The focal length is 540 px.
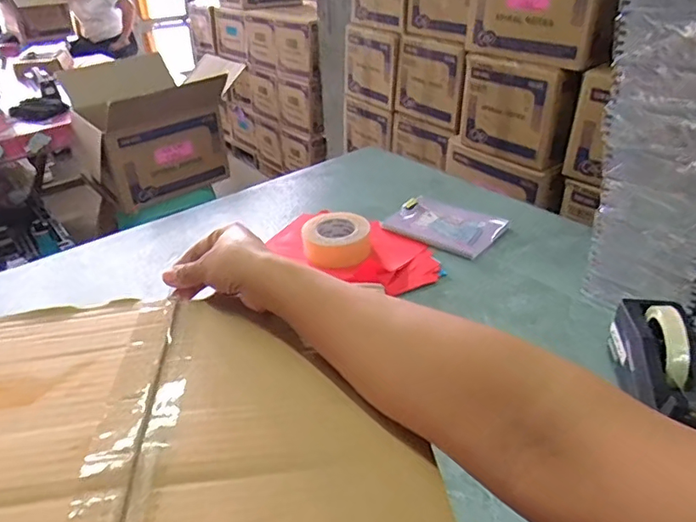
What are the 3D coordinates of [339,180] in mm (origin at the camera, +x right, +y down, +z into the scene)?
(-23, -212, 1399)

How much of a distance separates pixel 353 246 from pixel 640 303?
482mm

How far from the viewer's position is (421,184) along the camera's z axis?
137.9 centimetres

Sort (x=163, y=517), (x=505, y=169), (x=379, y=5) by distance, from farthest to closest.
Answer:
1. (x=379, y=5)
2. (x=505, y=169)
3. (x=163, y=517)

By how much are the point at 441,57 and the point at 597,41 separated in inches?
25.96

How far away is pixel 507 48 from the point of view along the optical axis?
1760 millimetres

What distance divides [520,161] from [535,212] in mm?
689

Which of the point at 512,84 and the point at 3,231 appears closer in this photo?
the point at 512,84

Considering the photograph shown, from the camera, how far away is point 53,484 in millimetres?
298

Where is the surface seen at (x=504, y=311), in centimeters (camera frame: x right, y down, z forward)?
(25.9, 8.3, 90.0)

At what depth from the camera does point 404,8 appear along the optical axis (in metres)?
2.136

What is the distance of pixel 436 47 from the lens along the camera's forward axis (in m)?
2.035

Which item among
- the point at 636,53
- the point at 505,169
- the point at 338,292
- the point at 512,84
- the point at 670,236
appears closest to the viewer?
the point at 338,292

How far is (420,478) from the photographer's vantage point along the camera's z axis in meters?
0.300

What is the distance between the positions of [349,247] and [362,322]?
0.692 m

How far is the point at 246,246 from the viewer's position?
40.3 centimetres

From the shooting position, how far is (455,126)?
6.739 feet

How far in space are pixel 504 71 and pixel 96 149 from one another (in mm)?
1401

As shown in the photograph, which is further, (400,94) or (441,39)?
(400,94)

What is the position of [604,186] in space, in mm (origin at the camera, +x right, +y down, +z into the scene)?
(382, -112, 806)

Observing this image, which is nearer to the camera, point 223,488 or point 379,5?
point 223,488

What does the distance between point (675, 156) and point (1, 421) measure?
79.4 cm

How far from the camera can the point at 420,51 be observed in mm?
2115
